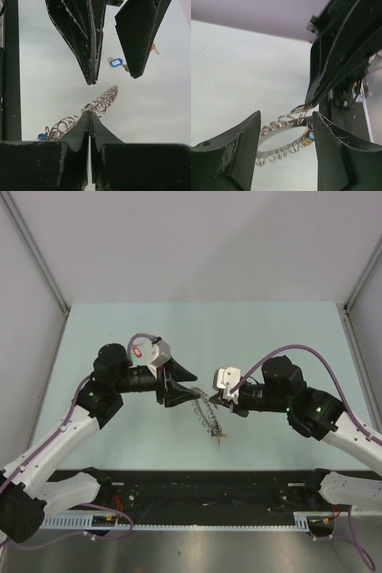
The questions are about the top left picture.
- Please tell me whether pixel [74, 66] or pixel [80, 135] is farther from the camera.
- pixel [74, 66]
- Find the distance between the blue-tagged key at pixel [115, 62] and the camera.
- 51.6 centimetres
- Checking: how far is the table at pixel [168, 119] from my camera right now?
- 51.6 centimetres
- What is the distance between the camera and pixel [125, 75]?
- 51.8 centimetres
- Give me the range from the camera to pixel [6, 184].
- 2.9 centimetres
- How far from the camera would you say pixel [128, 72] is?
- 52.4 centimetres
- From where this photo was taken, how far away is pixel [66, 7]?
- 12.4 centimetres
